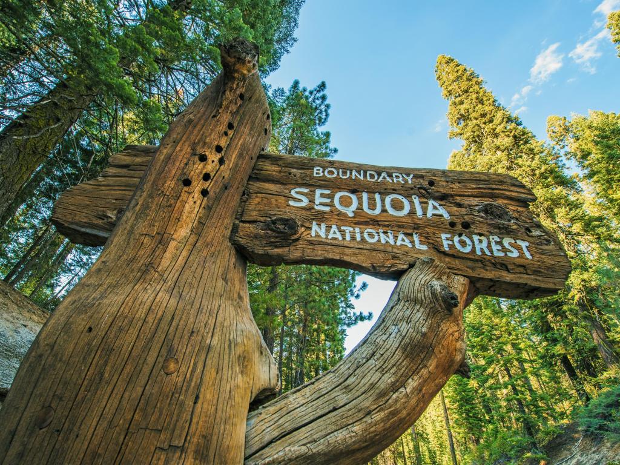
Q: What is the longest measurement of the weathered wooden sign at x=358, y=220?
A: Roughly 2.20m.
